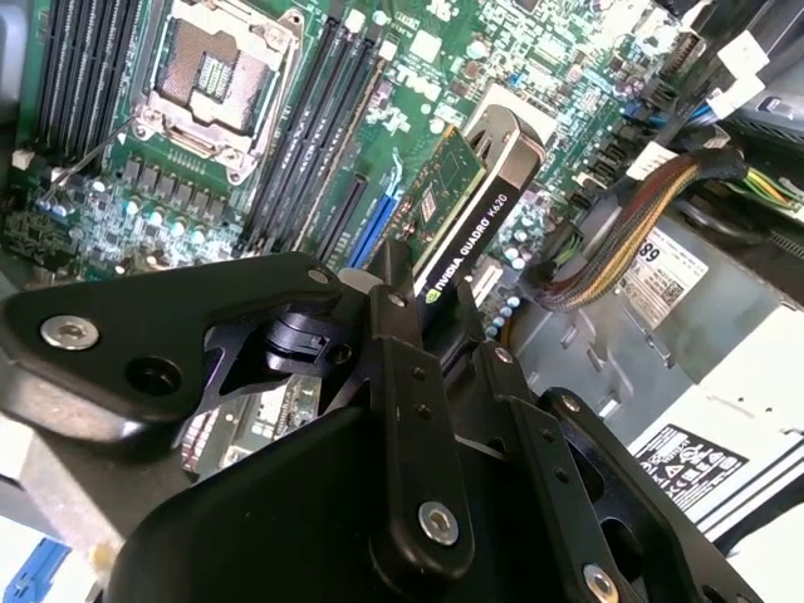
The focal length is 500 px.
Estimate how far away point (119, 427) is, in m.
0.061
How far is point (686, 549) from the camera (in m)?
0.083
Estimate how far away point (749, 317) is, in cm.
19.6
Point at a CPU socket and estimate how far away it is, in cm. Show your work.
Location: (228, 59)
Edge pixels: (154, 57), (284, 103)
Span in the image = √((284 - 154)² + (103 - 57)²) = 138 px
True span ≈ 7.2 cm
Depth = focal length · true span / span in the image = 500 · 7.2 / 138 = 26.1 cm
